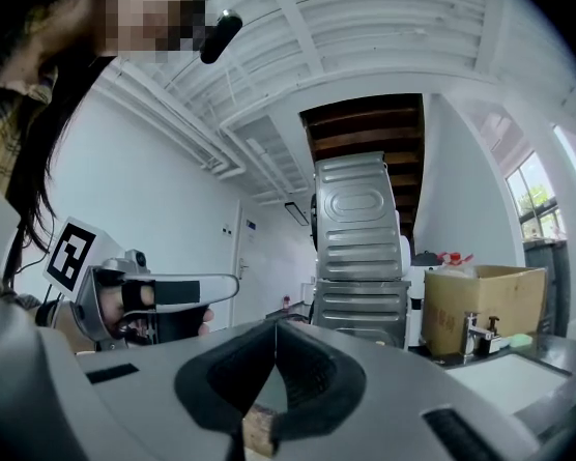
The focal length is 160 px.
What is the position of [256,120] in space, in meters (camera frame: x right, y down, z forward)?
(-0.353, -1.291, 1.619)

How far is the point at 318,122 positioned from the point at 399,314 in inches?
69.49

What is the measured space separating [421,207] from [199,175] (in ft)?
9.328

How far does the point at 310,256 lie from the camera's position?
4.532 meters

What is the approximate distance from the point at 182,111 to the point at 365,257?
6.339 ft

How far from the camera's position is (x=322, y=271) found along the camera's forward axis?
0.869 metres

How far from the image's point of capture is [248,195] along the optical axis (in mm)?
2694

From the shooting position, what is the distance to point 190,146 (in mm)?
1584

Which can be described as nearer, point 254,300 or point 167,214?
point 167,214

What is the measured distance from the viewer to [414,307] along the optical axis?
1.047 meters

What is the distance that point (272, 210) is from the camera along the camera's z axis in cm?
343.6

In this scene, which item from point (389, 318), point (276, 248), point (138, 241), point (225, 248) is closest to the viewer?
point (389, 318)

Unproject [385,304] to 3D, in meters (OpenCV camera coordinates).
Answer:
(0.517, 0.375, 0.692)

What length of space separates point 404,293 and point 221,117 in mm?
2263

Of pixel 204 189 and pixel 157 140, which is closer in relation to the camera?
pixel 157 140

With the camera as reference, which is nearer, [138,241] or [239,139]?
[138,241]

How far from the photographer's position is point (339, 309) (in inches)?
30.42

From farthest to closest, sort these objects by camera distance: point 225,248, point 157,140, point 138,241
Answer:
point 225,248 → point 157,140 → point 138,241

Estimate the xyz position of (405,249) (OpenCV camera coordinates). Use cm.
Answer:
(64.9, 9.2, 74.8)

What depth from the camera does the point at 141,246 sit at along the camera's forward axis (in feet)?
3.574

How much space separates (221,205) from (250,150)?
0.858 meters

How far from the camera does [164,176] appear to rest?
134.8 cm

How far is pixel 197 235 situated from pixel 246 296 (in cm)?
128.4
